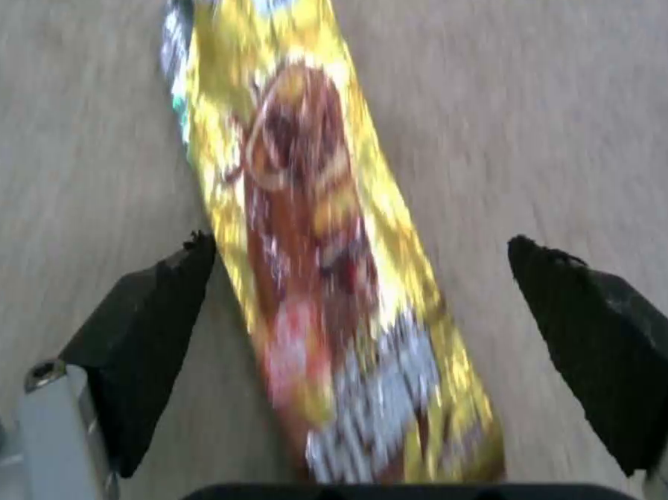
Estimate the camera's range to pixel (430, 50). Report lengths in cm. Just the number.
18.7
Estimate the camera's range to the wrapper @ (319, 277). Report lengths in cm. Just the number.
11.6
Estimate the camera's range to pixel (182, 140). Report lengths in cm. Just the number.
12.7
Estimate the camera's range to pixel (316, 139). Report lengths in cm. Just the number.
12.9
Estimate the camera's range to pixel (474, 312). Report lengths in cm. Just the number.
14.7
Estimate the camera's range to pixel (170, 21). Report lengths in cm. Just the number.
13.3
